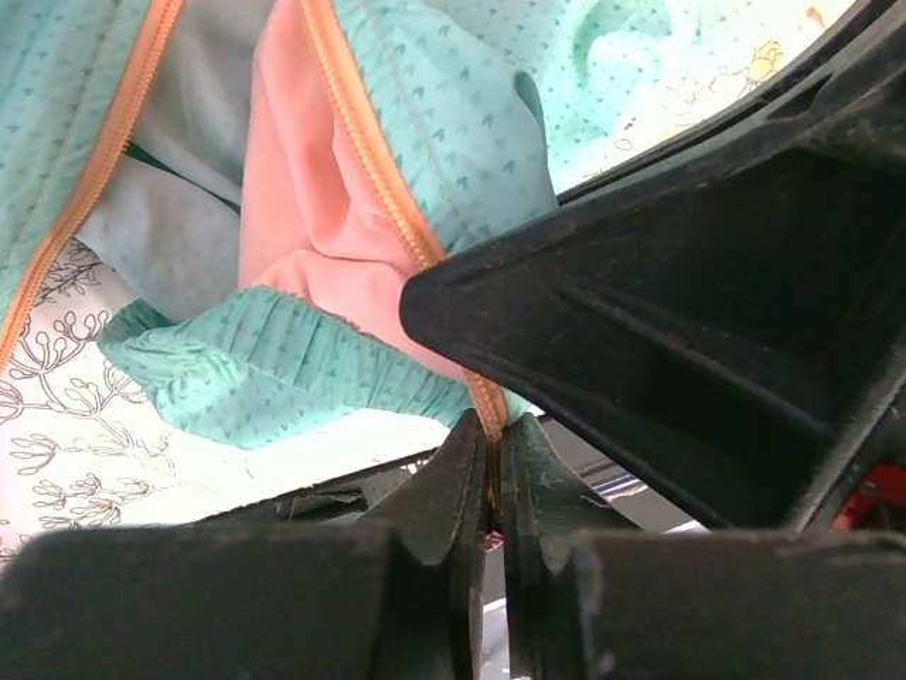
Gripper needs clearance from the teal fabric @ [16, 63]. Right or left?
right
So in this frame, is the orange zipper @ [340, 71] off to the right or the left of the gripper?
left
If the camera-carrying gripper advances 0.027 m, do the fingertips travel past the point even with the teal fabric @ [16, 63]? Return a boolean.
false
